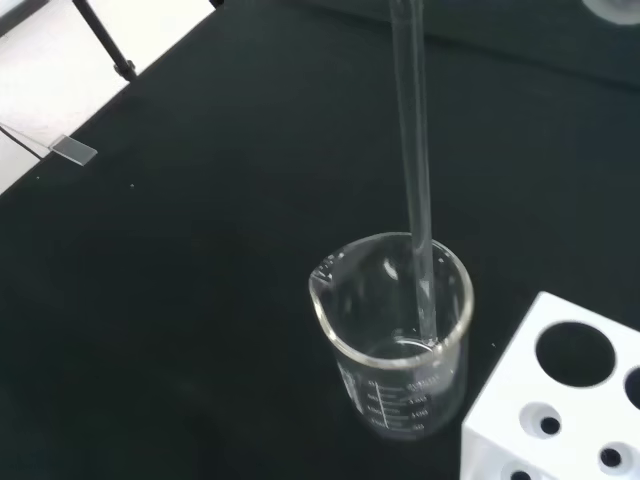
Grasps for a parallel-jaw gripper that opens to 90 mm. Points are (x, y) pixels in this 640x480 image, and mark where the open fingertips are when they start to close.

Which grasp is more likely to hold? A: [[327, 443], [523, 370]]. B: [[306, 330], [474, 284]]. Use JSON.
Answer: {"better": "B", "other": "slips"}

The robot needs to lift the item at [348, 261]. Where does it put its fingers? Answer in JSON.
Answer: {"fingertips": [[299, 339], [492, 309]]}

